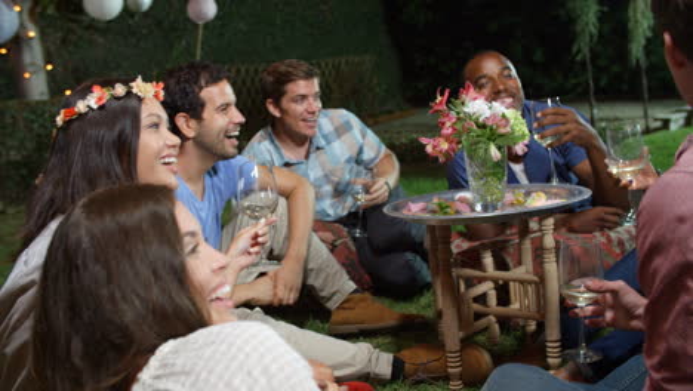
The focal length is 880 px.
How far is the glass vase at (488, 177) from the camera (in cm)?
348.6
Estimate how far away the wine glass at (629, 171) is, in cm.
316.8
